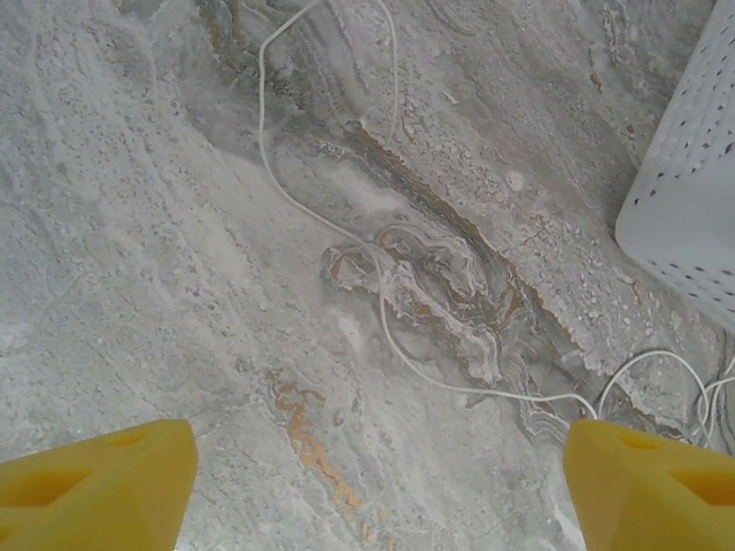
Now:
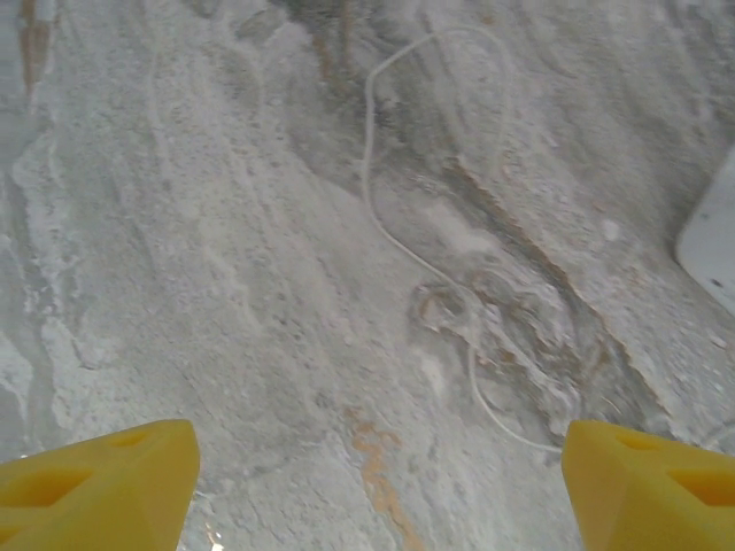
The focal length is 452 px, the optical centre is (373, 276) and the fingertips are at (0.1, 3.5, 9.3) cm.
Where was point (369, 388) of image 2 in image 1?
[288, 350]
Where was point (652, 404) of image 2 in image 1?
[566, 342]
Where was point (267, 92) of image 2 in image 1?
[158, 67]
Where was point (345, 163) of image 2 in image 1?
[245, 133]
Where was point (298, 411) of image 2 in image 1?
[218, 378]
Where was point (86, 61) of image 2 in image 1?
out of view
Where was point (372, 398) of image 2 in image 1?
[292, 360]
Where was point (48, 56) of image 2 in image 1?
out of view
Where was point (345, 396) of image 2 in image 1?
[264, 360]
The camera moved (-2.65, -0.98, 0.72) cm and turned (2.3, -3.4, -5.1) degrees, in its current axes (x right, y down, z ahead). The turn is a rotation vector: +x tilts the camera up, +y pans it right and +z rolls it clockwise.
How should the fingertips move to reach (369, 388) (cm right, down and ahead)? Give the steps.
Same point in image 1: (288, 350)
Lens distortion: small
With the camera's turn undone = (288, 350) rotated by (-2.3, 3.4, 5.1) degrees = (308, 361)
Shift in x = 308 − 369 = -61 px
Pixels from centre = 308 − 373 = -65 px
Depth = (focal length × move right − pixels from centre × move ahead) / shift = (452 × (-2.65) − (-65) × 0.72) / (-61) = (-1197.8 − (-46.8)) / (-61) = -1151 / (-61) = 18.9 cm
Right of the camera = (x − centre x) × depth / focal length = (369 − 373) × 18.9 / 452 = -0.2 cm
Down from the camera = (y − centre y) × depth / focal length = (388 − 276) × 18.9 / 452 = 4.7 cm
Offset = (right, down, depth) − fingertips = (-0.2, 4.7, 18.9) − (0.1, 3.5, 9.3) = (-0.3, 1.2, 9.6) cm
Between the fingers? no
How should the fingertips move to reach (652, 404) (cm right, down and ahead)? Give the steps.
Same point in image 1: (566, 342)
Lens distortion: small
With the camera's turn undone = (566, 342) rotated by (-2.3, 3.4, 5.1) degrees = (592, 381)
Shift in x = 592 − 652 = -60 px
Pixels from centre = 592 − 373 = 219 px
Depth = (focal length × move right − pixels from centre × move ahead) / shift = (452 × (-2.65) − 219 × 0.72) / (-60) = (-1197.8 − 157.68) / (-60) = -1355.48 / (-60) = 22.6 cm
Right of the camera ≈ 14.1 cm
Down from the camera ≈ 6.5 cm
Offset = (right, down, depth) − fingertips = (14.1, 6.5, 22.6) − (0.1, 3.5, 9.3) = (14.0, 3.0, 13.3) cm
Between the fingers? no
